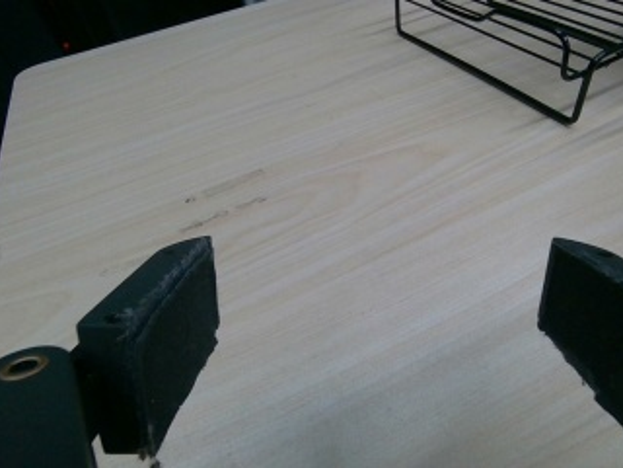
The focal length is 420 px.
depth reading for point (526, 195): 22cm
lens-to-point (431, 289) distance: 19cm
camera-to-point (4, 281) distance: 25cm
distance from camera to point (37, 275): 25cm
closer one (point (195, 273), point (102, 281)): point (195, 273)
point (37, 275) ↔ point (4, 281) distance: 2cm
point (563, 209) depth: 21cm
